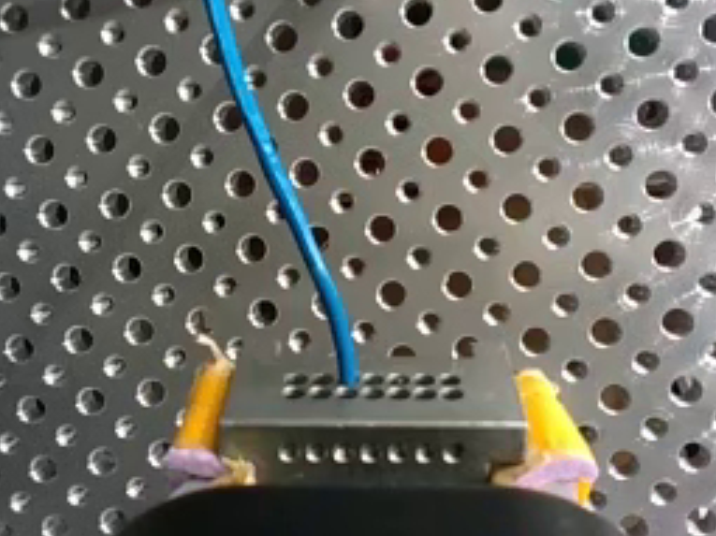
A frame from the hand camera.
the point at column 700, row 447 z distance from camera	246 mm
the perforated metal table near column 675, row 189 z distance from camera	235 mm
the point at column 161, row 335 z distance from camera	262 mm
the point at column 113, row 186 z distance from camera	256 mm
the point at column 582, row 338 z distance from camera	243 mm
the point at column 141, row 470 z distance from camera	268 mm
